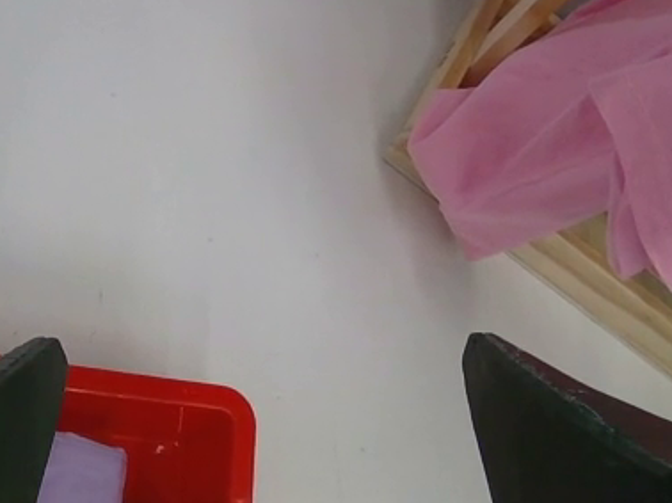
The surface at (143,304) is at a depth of 42.7 centimeters.
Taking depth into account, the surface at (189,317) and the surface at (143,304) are 3.1 centimeters apart.
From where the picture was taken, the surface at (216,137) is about 50.4 centimeters away.
